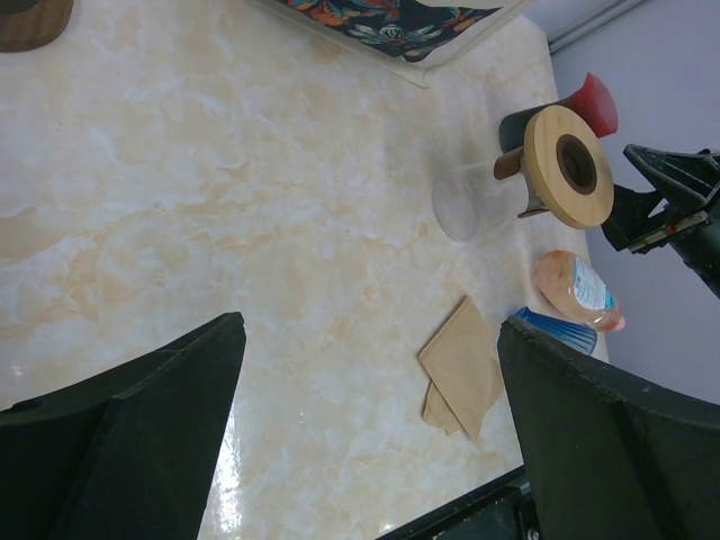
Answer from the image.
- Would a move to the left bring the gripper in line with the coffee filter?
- nope
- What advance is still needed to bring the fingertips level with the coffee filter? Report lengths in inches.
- roughly 5.7 inches
